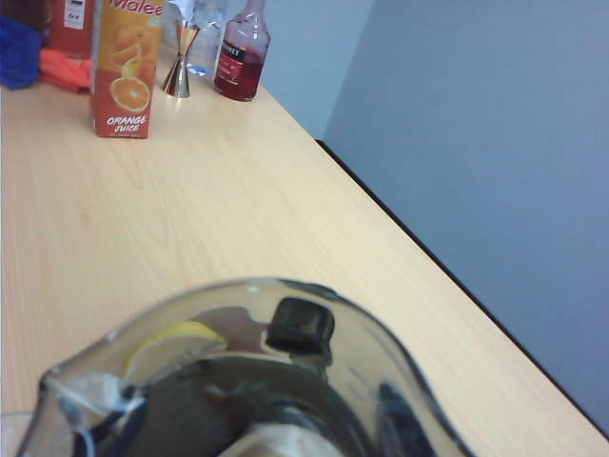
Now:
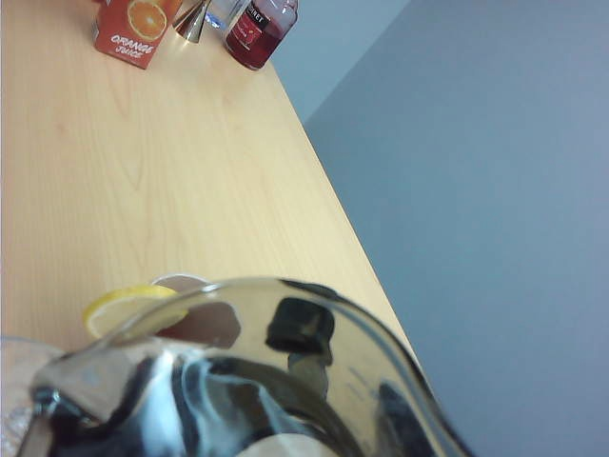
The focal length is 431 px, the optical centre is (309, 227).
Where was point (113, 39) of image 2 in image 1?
[109, 122]
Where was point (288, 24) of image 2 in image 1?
[264, 46]
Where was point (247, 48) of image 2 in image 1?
[235, 83]
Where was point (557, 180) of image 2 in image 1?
[595, 92]
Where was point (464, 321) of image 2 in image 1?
[549, 268]
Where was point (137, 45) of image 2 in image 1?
[131, 119]
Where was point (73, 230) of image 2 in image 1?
[118, 303]
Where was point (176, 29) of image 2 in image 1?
[166, 91]
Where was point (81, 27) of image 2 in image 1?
[80, 121]
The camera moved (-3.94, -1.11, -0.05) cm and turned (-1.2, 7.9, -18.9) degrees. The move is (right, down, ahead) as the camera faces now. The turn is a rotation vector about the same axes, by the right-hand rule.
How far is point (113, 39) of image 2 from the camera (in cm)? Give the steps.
Match in image 1: (109, 122)
Lens distortion: small
Corrected for the turn = (109, 122) rotated by (1.2, -7.9, 18.9) degrees = (82, 30)
Parallax in x = 82 − 113 = -31 px
Pixels from centre = 82 − 309 = -227 px
Depth = (focal length × move right − pixels from centre × move ahead) ÷ parallax = (431 × (-3.94) − (-227) × (-0.05)) ÷ (-31) = (-1698.14 − 11.35) ÷ (-31) = -1709.49 ÷ (-31) = 55.1 cm
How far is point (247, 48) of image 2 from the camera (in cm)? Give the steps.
Match in image 1: (235, 83)
Lens distortion: small
Corrected for the turn = (235, 83) rotated by (1.2, -7.9, 18.9) degrees = (227, 42)
Parallax in x = 227 − 247 = -20 px
Pixels from centre = 227 − 309 = -82 px
Depth = (focal length × move right − pixels from centre × move ahead) ÷ parallax = (431 × (-3.94) − (-82) × (-0.05)) ÷ (-20) = (-1698.14 − 4.1) ÷ (-20) = -1702.24 ÷ (-20) = 85.1 cm
